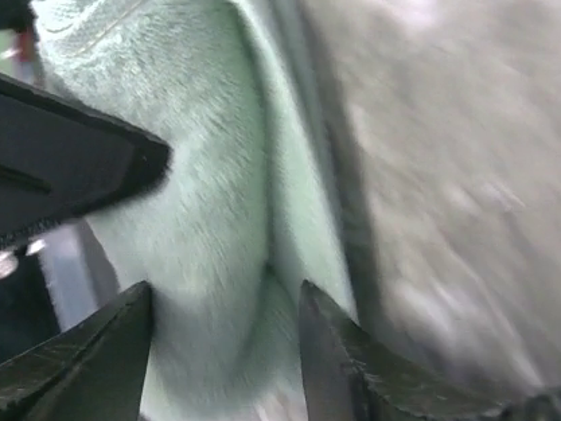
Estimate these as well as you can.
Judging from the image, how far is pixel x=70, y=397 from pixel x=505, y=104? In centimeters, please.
8.4 centimeters.
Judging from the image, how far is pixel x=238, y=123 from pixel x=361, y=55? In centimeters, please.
3.6 centimeters.
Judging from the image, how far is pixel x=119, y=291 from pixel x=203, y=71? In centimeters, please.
29.1 centimeters.
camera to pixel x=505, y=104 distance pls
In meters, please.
0.090 meters.
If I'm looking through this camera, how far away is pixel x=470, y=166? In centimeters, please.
9.8 centimeters.
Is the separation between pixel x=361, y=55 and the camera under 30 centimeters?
Yes.
